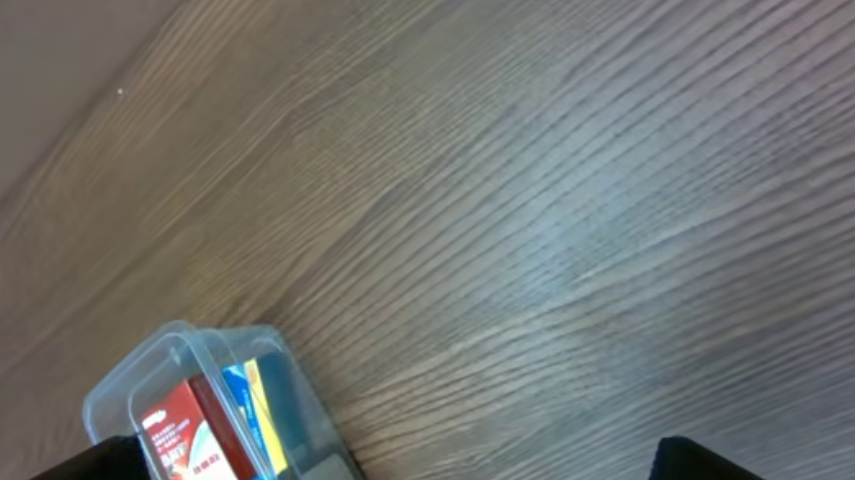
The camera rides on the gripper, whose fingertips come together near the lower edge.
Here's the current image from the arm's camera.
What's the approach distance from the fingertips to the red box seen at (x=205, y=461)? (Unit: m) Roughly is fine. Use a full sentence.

Along where the gripper points, the separation between its tips and the red box seen at (x=205, y=461) is 0.22 meters.

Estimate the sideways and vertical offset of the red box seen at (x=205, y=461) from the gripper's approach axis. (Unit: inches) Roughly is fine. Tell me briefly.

Go 5 inches to the left and 8 inches down.

